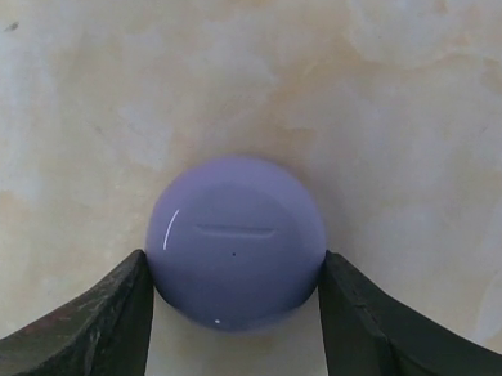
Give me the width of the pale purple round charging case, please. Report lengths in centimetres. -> 4.6
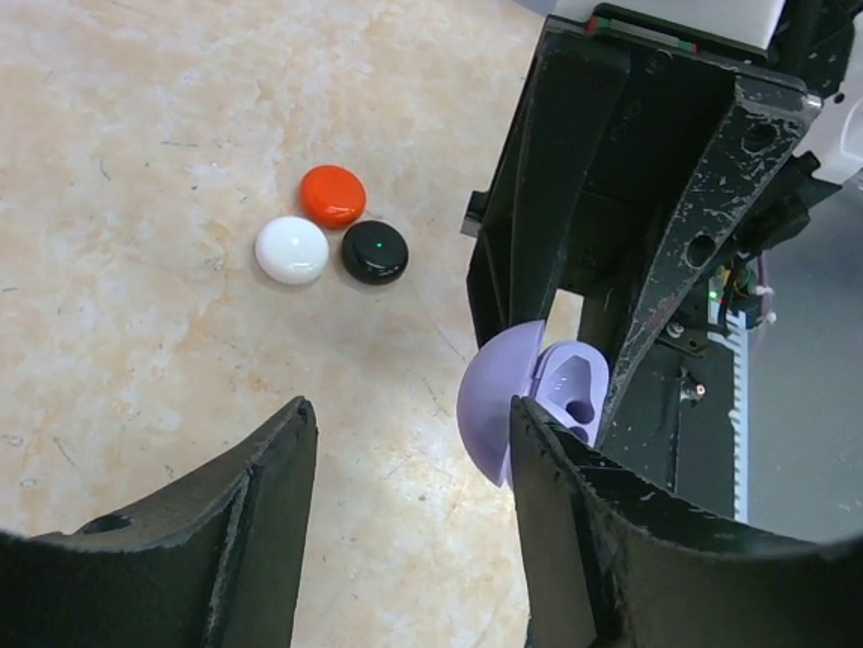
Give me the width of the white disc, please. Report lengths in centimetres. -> 4.7
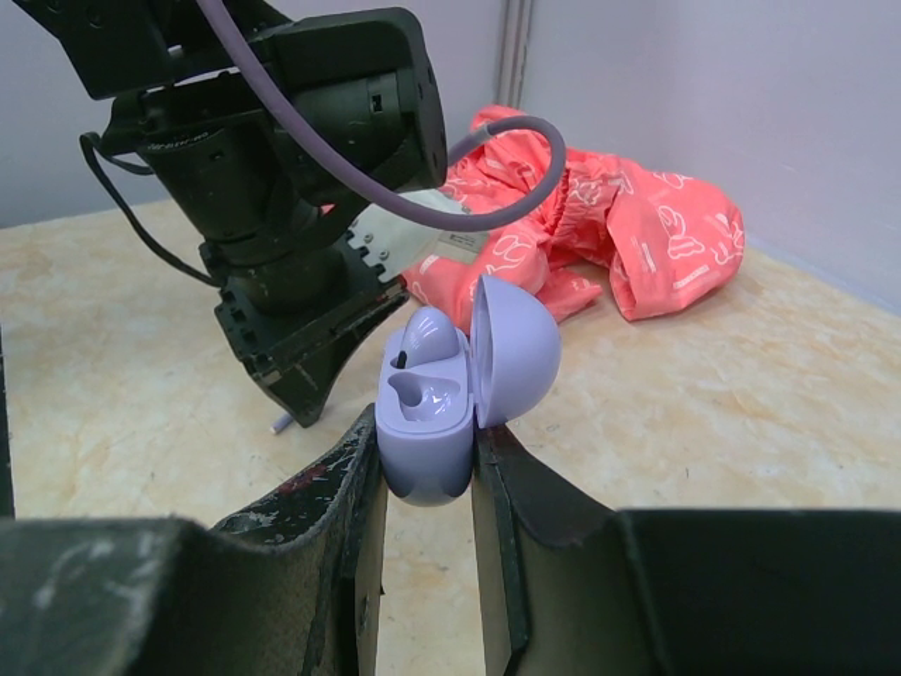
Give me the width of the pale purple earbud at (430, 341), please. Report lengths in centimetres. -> 1.3
